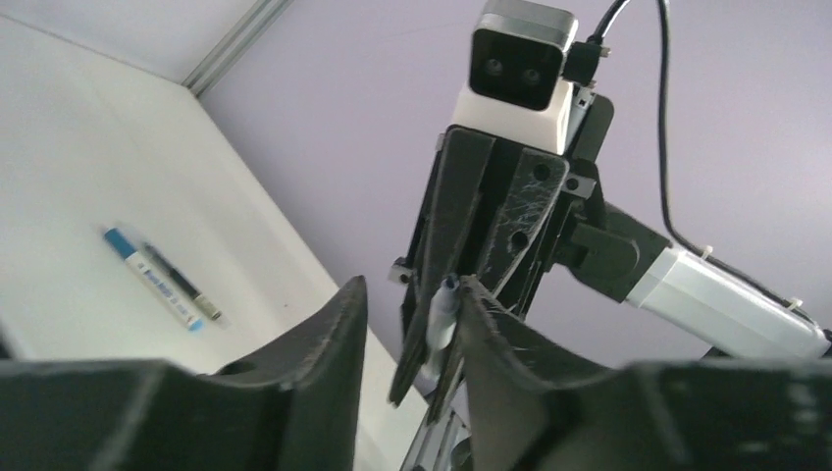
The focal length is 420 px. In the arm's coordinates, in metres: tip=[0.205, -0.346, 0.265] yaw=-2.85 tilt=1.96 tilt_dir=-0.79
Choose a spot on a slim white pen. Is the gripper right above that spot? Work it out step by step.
Slim white pen: pixel (133, 259)
Going straight down, the gripper lands: below the image
Error right in the image ≈ -0.128 m
Error up in the image ≈ 0.232 m
Image right, in the arm's axes = (cos(yaw), sin(yaw)) = (cos(-2.85), sin(-2.85)) = (-0.958, -0.287)
Image up, in the arm's axes = (-sin(yaw), cos(yaw)) = (0.287, -0.958)
Move = error right × image right + error up × image up = -0.128 × (-0.958, -0.287) + 0.232 × (0.287, -0.958) = (0.189, -0.186) m
Goal = tip + move = (0.205, -0.346) + (0.189, -0.186) = (0.394, -0.532) m
Length of the move = √(0.189² + (-0.186)²) = 0.265 m
Lined up (within 0.02 m)? 0.265 ≥ 0.02, so no
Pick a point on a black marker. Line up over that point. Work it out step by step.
Black marker: pixel (206, 306)
Going straight down, the gripper lands: below the image
Error right in the image ≈ -0.051 m
Error up in the image ≈ 0.254 m
Image right, in the arm's axes = (cos(yaw), sin(yaw)) = (cos(-2.85), sin(-2.85)) = (-0.958, -0.287)
Image up, in the arm's axes = (-sin(yaw), cos(yaw)) = (0.287, -0.958)
Move = error right × image right + error up × image up = -0.051 × (-0.958, -0.287) + 0.254 × (0.287, -0.958) = (0.122, -0.229) m
Goal = tip + move = (0.205, -0.346) + (0.122, -0.229) = (0.327, -0.575) m
Length of the move = √(0.122² + (-0.229)²) = 0.259 m
Lined up to begin with (within 0.02 m)? 0.259 ≥ 0.02, so no
